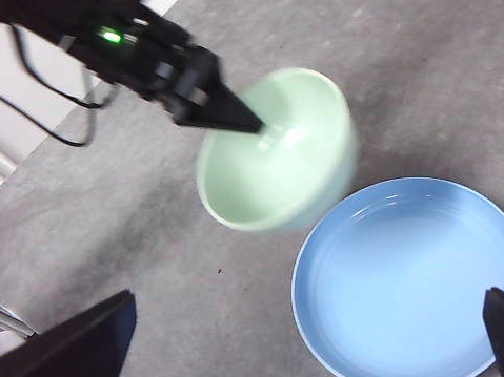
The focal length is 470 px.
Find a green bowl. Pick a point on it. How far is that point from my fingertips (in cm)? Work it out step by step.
Where the fingertips would meet: at (313, 304), depth ~ 12.3 cm
Green bowl: at (274, 179), depth ~ 43.2 cm
Ahead = object depth - fingertip depth = 43.2 - 12.3 = 30.9 cm
Right of the fingertips ~ -3.3 cm
Down from the fingertips ~ -4.0 cm
Straight-line distance = sqrt(ahead**2 + right**2 + down**2) = sqrt(30.9**2 + (-3.3)**2 + (-4.0)**2) = 31.3 cm
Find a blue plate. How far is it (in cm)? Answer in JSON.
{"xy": [396, 270], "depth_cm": 42.5}
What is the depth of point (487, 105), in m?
0.505
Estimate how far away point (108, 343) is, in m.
0.108
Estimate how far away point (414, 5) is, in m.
0.653
